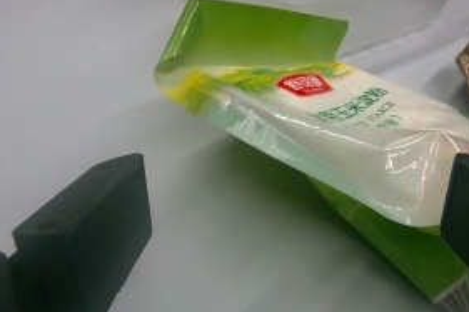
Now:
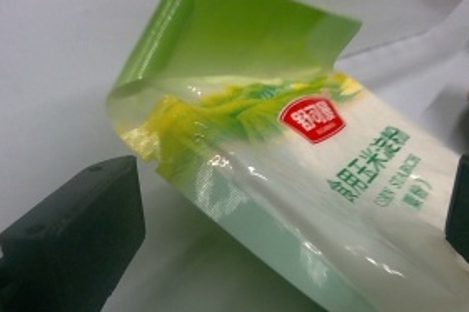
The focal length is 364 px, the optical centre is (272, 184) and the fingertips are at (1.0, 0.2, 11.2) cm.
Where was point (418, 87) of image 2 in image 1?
[418, 68]
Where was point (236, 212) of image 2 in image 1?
[243, 128]
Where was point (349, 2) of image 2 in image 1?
[332, 5]
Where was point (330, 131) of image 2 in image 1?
[317, 91]
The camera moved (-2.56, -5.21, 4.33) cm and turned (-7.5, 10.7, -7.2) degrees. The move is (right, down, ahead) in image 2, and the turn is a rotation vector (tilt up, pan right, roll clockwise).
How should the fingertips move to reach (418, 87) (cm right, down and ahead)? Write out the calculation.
Same point in image 1: (418, 68)
Lens distortion: small
Without the rotation = (418, 68) rotated by (7.5, -10.7, 7.2) degrees = (365, 37)
Disparity in x = 365 - 418 = -53 px
Pixels from centre = 365 - 272 = 93 px
Depth = (focal length × move right - pixels from centre × move ahead) / disparity = (364 × (-2.56) - 93 × 4.33) / (-53) = (-931.84 - 402.69) / (-53) = -1334.53 / (-53) = 25.2 cm
Right of the camera = (x - centre x) × depth / focal length = (418 - 272) × 25.2 / 364 = 10.1 cm
Down from the camera = (y - centre y) × depth / focal length = (87 - 184) × 25.2 / 364 = -6.7 cm
Offset = (right, down, depth) - fingertips = (10.1, -6.7, 25.2) - (1.0, 0.2, 11.2) = (9.1, -6.9, 14.0) cm
Between the fingers? no
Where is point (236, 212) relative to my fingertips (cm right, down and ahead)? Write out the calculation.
Same point in image 1: (243, 128)
Lens distortion: small
Without the rotation = (243, 128) rotated by (7.5, -10.7, 7.2) degrees = (182, 67)
Disparity in y = 67 - 212 = -145 px
Pixels from centre = 67 - 184 = -117 px
Depth = (focal length × move down - pixels from centre × move ahead) / disparity = (364 × (-5.21) - (-117) × 4.33) / (-145) = (-1896.44 - (-506.61)) / (-145) = -1389.83 / (-145) = 9.6 cm
Right of the camera = (x - centre x) × depth / focal length = (236 - 272) × 9.6 / 364 = -0.9 cm
Down from the camera = (y - centre y) × depth / focal length = (212 - 184) × 9.6 / 364 = 0.7 cm
Offset = (right, down, depth) - fingertips = (-0.9, 0.7, 9.6) - (1.0, 0.2, 11.2) = (-1.9, 0.5, -1.6) cm
Between the fingers? yes
